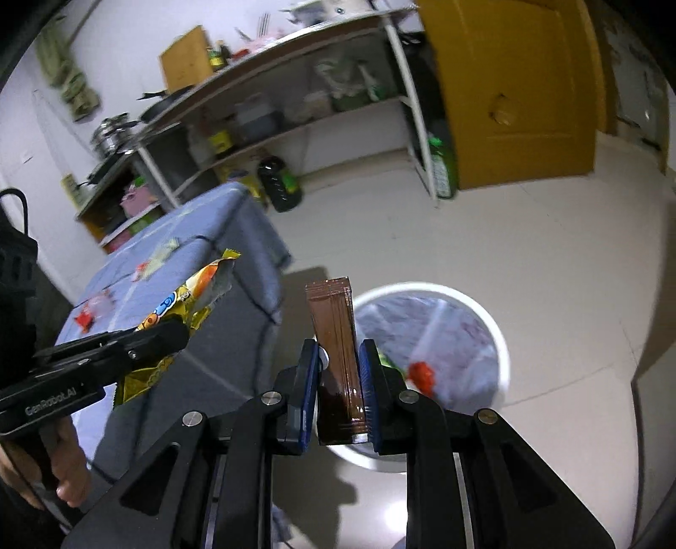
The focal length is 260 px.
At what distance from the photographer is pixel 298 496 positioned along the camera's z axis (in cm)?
40.3

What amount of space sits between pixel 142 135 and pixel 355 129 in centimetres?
96.5

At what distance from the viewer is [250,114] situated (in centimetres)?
91.2

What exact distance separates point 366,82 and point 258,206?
76.5 cm

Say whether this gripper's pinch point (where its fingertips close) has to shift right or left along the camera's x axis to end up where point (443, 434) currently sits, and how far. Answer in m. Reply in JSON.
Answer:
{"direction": "right", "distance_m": 0.029}

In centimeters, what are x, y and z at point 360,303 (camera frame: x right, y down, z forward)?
(3.3, 2.7, 35.8)

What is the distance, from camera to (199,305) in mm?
145

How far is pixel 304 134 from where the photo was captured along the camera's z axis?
1119mm

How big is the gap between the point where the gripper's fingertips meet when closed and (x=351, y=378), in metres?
0.017

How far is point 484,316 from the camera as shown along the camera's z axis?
0.275m

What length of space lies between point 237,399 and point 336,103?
107.1cm

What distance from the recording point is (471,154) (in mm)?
793

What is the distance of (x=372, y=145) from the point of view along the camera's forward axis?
1167mm

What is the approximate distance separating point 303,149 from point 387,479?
1346mm

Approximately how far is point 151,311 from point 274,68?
1199mm

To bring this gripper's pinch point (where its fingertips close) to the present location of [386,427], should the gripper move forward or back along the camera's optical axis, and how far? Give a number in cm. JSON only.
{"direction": "back", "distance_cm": 5.9}

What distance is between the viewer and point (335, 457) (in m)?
0.448

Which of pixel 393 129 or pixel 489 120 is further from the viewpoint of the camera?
pixel 393 129

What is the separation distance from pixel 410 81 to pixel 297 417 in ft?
2.777

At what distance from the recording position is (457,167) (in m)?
0.839

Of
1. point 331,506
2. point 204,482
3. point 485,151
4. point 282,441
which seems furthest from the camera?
point 485,151

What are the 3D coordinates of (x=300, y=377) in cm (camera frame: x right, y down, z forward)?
(-1.4, 3.4, 9.1)

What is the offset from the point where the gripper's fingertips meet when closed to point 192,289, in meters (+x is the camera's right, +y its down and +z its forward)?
(-0.089, -0.034, 0.012)

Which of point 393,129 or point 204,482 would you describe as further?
point 393,129

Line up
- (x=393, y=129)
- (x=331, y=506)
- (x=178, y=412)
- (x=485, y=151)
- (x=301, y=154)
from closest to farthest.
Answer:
(x=178, y=412) < (x=331, y=506) < (x=485, y=151) < (x=393, y=129) < (x=301, y=154)

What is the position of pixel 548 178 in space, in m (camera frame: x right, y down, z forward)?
(0.935, -0.470, 0.789)

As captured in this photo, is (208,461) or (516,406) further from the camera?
(516,406)
